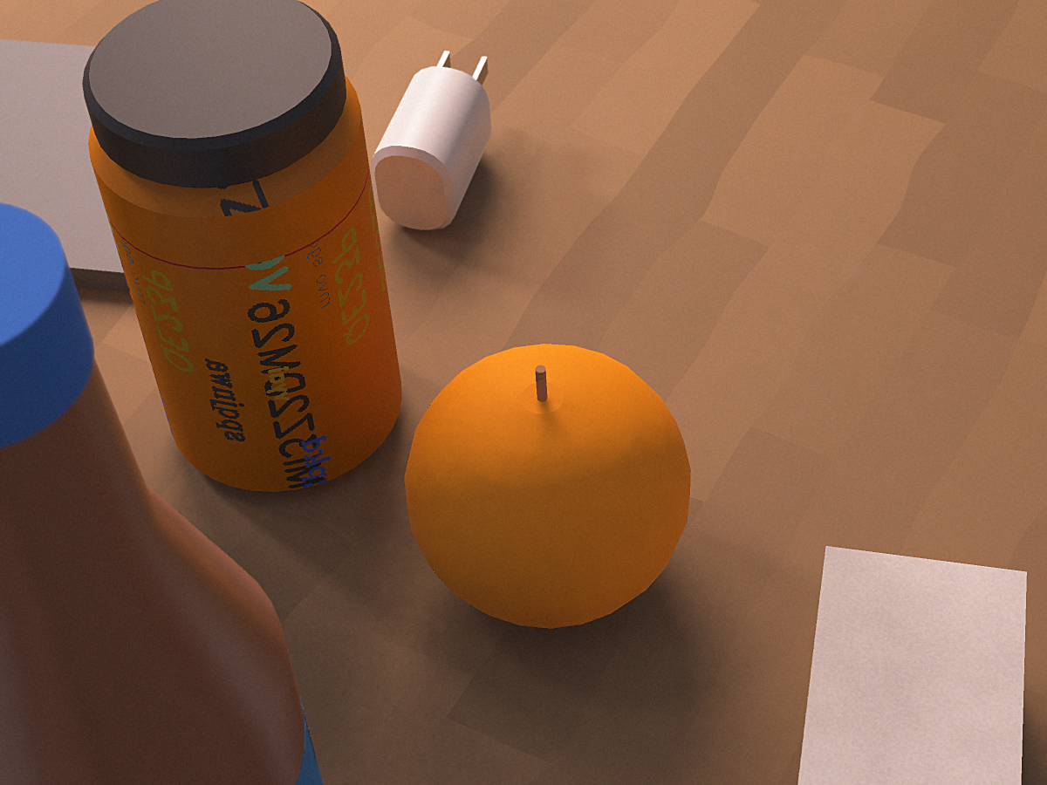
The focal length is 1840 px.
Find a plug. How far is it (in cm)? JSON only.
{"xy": [432, 146], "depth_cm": 55.2}
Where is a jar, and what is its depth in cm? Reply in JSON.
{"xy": [247, 235], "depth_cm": 43.0}
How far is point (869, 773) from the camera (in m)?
0.393
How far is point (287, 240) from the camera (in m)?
0.436
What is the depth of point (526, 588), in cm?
43.6
